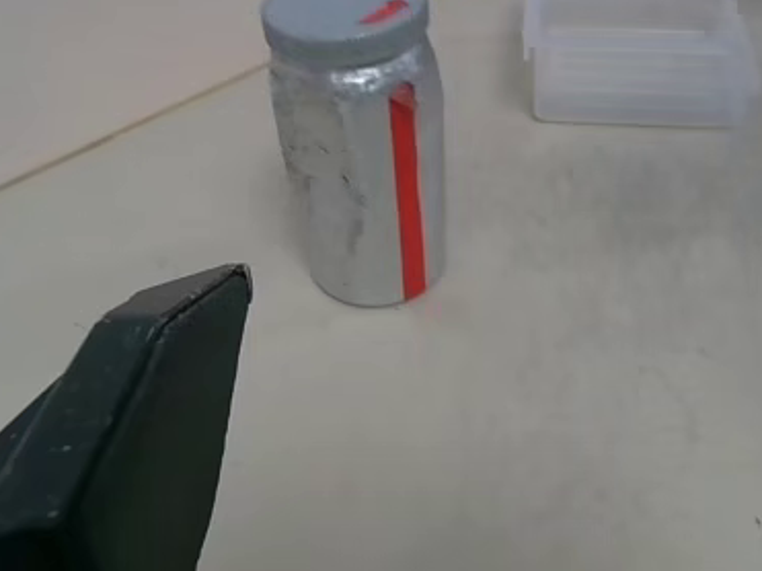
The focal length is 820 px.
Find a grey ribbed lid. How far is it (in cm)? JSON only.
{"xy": [344, 13], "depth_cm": 22.0}
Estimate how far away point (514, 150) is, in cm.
33.2
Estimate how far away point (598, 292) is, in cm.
27.3
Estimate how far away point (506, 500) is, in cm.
21.7
